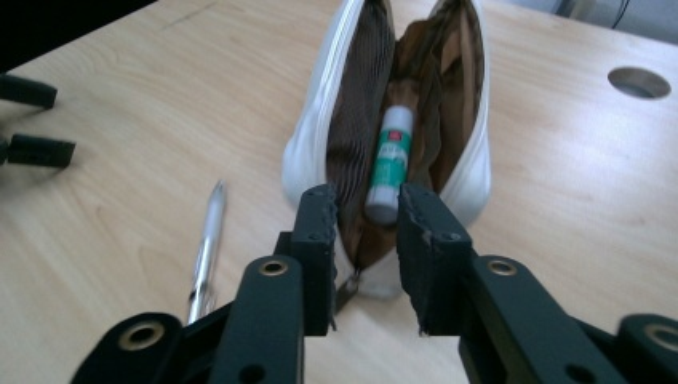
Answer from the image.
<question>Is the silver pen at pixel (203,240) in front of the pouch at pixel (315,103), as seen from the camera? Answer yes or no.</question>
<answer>no</answer>
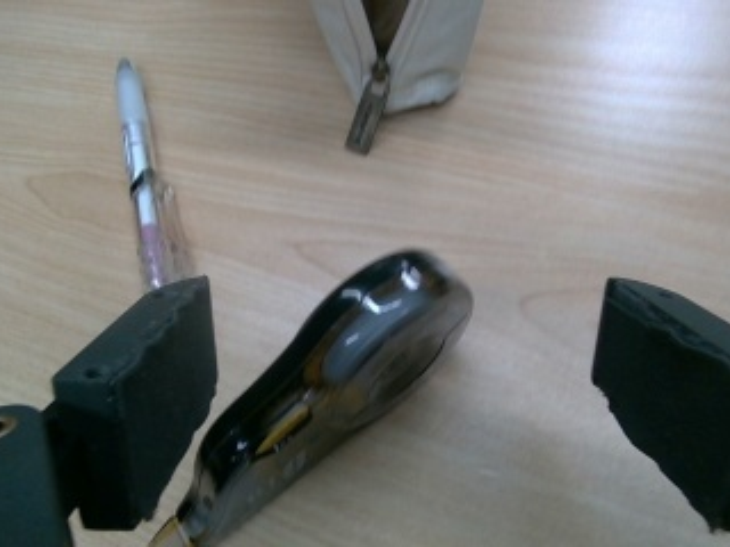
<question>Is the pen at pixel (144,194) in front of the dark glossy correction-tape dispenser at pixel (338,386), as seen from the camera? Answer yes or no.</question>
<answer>no</answer>
